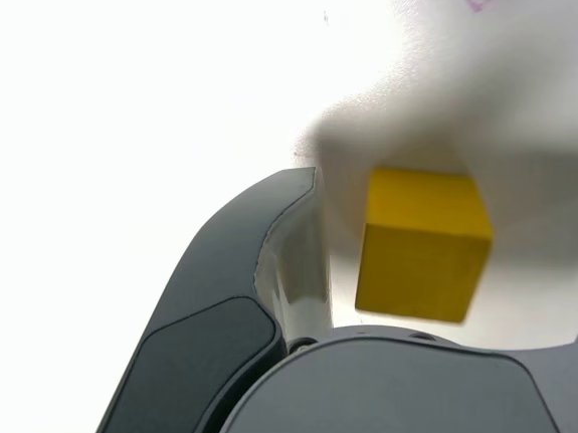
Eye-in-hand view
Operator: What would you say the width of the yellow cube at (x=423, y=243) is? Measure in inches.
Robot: approximately 1.5 inches
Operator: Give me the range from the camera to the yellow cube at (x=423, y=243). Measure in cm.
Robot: approximately 12.5 centimetres
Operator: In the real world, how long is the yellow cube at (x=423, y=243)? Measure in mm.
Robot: approximately 55 millimetres
